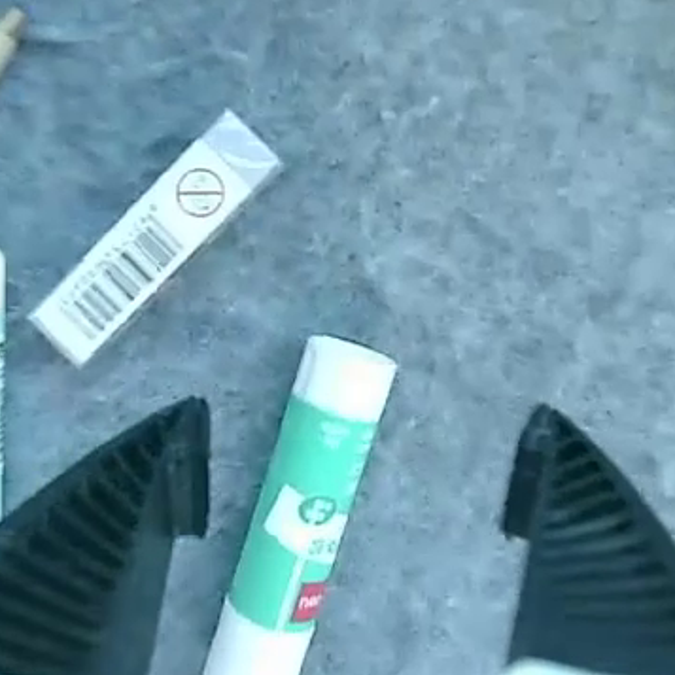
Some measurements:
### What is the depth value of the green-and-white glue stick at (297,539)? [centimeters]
17.5 centimeters

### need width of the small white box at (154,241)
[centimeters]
1.6 centimeters

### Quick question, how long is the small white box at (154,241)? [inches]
2.4 inches

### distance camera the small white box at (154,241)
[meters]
0.175 meters

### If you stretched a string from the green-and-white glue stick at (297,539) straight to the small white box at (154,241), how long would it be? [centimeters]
6.8 centimeters

